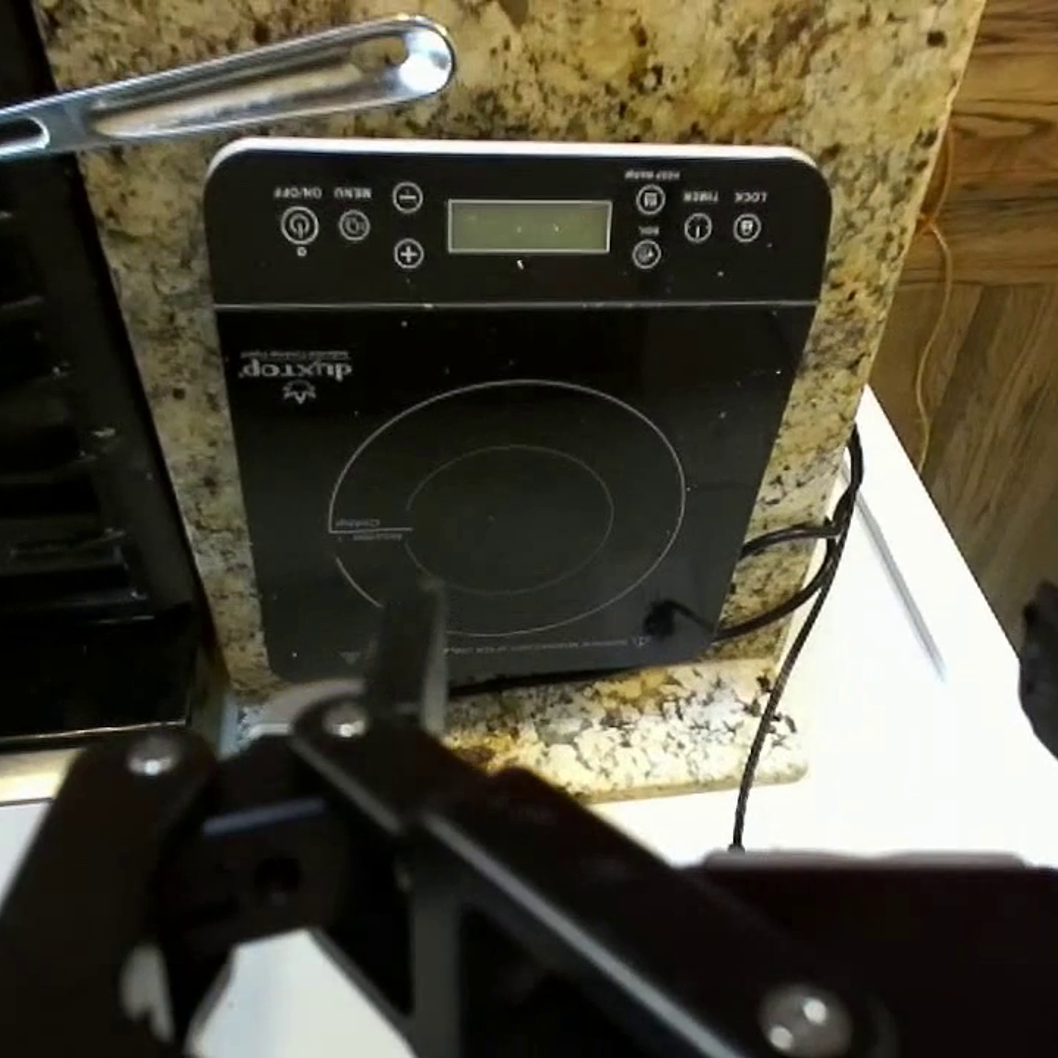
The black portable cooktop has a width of 286 mm.
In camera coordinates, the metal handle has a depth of 366 mm.
